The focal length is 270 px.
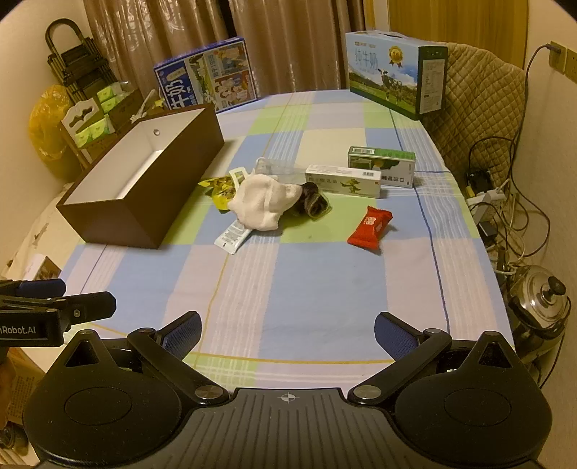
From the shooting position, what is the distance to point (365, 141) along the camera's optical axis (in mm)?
531

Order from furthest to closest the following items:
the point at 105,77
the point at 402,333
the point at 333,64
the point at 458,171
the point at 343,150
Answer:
the point at 105,77, the point at 333,64, the point at 458,171, the point at 343,150, the point at 402,333

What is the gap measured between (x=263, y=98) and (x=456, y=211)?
687 mm

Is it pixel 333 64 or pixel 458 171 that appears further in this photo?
pixel 333 64

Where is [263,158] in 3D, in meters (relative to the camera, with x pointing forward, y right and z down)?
(0.502, -0.048, -0.175)

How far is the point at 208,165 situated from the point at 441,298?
20.32 inches

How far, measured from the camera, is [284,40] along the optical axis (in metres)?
1.249

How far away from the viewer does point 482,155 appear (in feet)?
2.385

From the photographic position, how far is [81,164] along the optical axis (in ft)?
4.157

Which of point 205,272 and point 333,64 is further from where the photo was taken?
point 333,64

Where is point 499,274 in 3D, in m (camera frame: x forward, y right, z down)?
(0.468, 0.475, 0.058)

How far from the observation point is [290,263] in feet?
1.197

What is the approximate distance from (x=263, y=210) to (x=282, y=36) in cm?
147.2

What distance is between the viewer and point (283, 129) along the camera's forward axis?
0.615m

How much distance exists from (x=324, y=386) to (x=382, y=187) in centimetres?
33.2

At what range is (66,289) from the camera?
0.399 metres

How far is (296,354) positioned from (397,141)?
0.478 metres

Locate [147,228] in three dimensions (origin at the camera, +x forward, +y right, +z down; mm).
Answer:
(392, -228, -32)

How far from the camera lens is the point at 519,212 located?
0.689 metres

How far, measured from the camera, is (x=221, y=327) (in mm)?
317

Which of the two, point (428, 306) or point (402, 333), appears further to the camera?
point (428, 306)

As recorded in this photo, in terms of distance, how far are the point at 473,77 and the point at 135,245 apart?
39.22 inches

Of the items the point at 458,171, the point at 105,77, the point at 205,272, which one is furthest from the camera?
the point at 105,77
